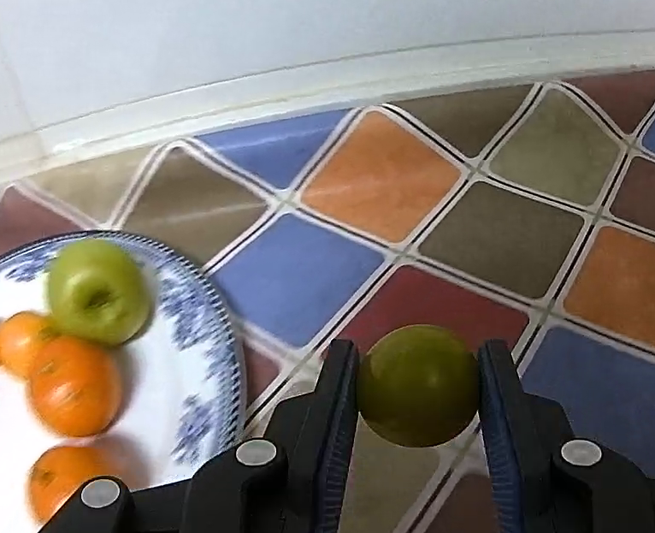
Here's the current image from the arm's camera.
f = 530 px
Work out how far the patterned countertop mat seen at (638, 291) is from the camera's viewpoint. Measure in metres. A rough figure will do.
0.22
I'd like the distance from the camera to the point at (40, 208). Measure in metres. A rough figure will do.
0.28
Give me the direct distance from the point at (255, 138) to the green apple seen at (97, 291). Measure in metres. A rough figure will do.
0.12
